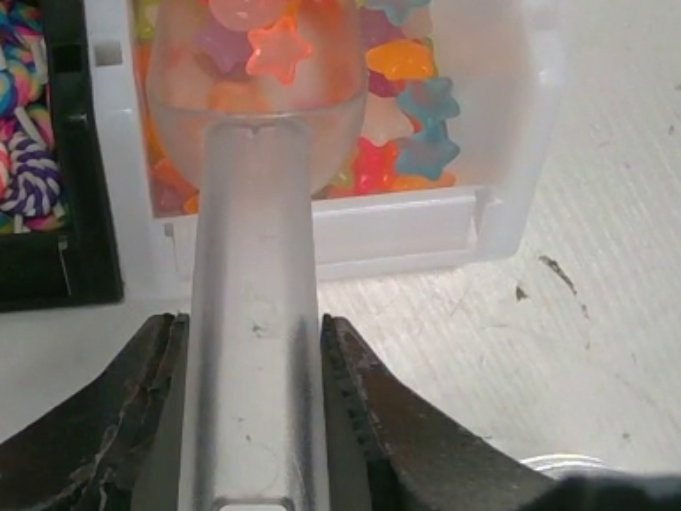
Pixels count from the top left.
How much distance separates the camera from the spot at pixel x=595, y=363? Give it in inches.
About 10.9 in from the camera.
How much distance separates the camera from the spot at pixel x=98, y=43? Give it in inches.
About 7.2 in from the camera.
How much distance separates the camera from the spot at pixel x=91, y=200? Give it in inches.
About 7.7 in from the camera.
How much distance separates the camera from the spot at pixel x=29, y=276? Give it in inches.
About 8.3 in from the camera.
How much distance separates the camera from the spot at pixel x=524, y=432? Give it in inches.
About 10.6 in from the camera.
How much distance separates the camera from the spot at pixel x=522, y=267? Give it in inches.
About 10.9 in from the camera.
